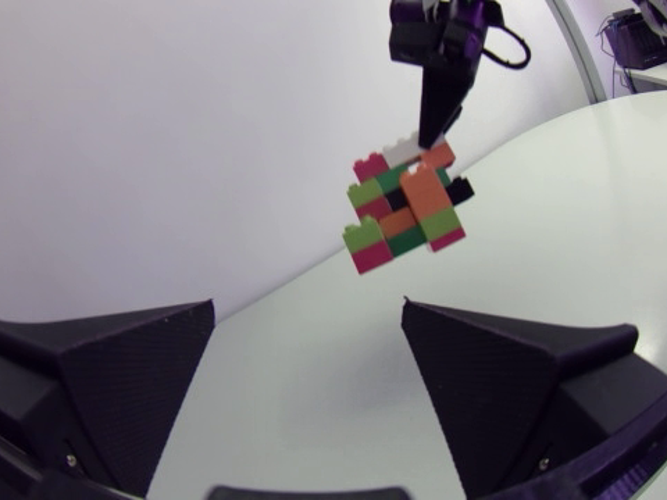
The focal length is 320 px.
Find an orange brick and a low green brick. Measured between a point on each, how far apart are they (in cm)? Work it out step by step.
Orange brick: at (421, 185), depth ~ 24.9 cm
Low green brick: at (442, 222), depth ~ 24.1 cm
Difference across the image ~ 3.5 cm
Depth difference = 24.9 - 24.1 = 0.8 cm
Total distance = sqrt(difference across the image**2 + depth difference**2) = sqrt(3.5**2 + 0.8**2) = 3.6 cm
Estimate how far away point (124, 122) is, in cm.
62.1
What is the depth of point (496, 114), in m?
0.803
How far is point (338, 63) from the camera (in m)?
0.691
